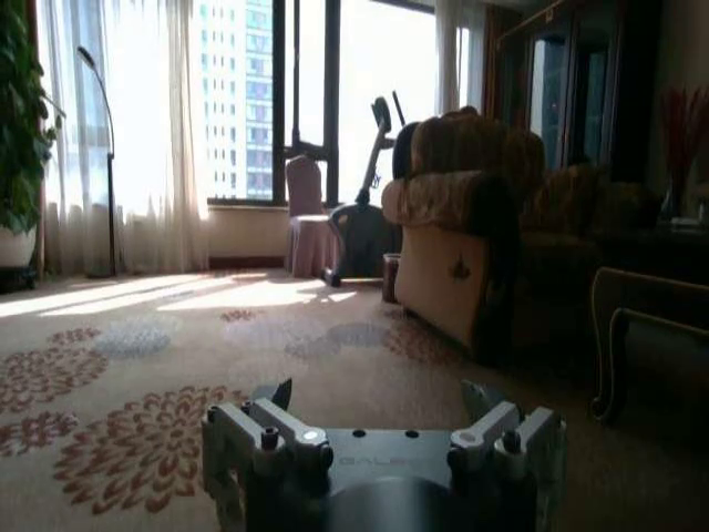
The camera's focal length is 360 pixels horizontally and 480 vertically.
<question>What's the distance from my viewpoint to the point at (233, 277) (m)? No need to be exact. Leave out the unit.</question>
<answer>3.29</answer>
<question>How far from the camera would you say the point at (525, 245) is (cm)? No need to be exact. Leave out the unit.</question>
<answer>166</answer>
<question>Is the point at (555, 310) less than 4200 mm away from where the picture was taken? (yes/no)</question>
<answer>yes</answer>
